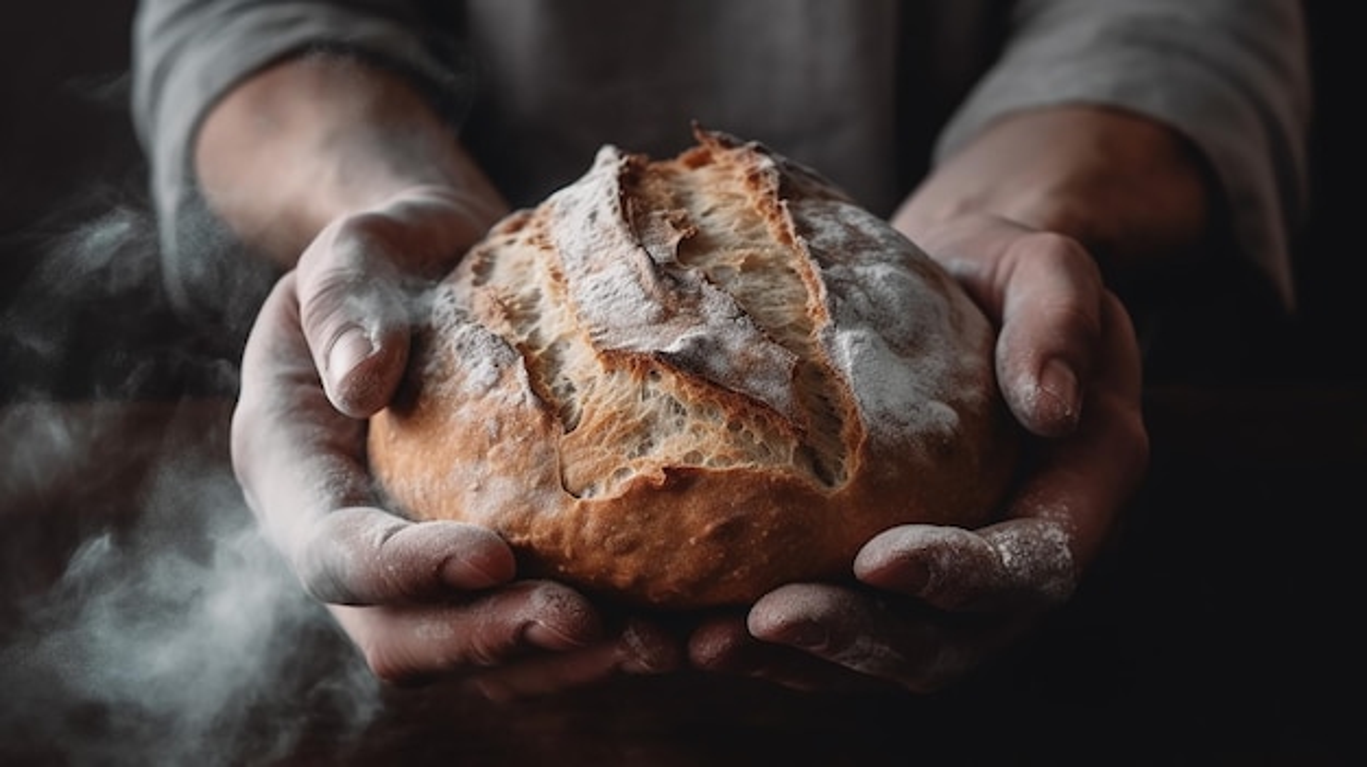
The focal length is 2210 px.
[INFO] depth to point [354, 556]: 60.4 centimetres
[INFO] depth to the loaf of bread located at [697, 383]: 60.6 centimetres
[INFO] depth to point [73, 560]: 76.1 centimetres
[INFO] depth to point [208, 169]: 90.0 centimetres
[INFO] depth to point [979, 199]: 84.6 centimetres
